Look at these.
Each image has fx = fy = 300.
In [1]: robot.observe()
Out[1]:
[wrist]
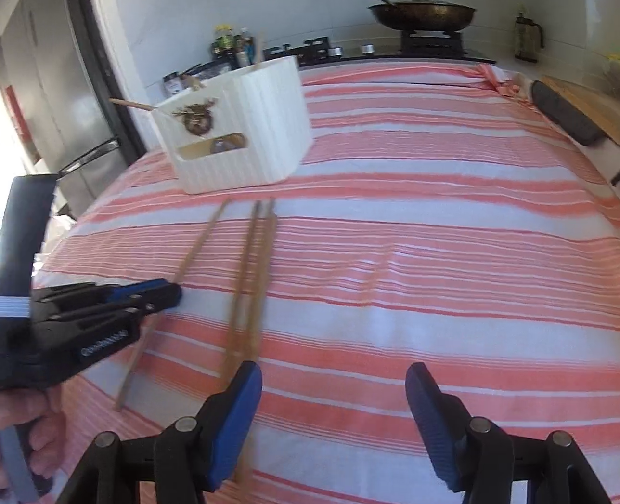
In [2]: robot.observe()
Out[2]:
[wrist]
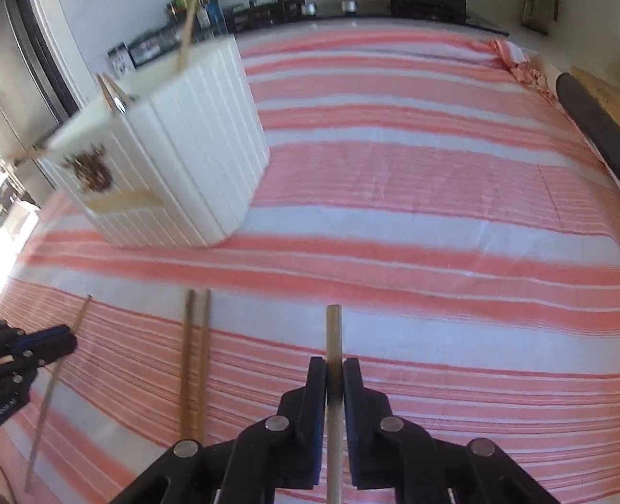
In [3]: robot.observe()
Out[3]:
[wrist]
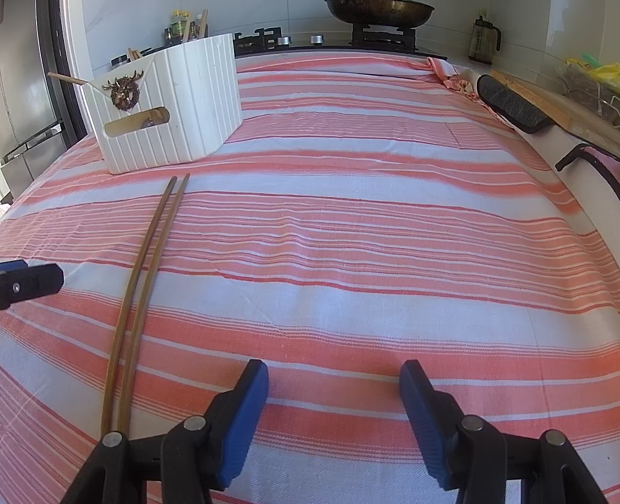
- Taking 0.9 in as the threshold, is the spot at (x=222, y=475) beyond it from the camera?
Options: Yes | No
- Yes
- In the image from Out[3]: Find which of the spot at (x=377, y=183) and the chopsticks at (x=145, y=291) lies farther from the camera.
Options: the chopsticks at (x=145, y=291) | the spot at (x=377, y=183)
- the spot at (x=377, y=183)
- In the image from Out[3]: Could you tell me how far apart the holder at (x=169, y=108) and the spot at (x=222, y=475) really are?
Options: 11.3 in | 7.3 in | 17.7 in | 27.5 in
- 11.3 in
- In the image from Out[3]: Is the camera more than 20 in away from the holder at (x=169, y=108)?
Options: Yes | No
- No
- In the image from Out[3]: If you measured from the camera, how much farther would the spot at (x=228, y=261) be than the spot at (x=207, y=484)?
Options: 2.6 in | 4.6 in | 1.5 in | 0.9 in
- 4.6 in
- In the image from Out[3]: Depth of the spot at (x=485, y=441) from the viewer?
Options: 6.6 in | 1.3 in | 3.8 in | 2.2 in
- 2.2 in
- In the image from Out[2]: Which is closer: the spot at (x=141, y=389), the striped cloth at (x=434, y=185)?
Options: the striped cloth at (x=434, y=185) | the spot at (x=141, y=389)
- the spot at (x=141, y=389)
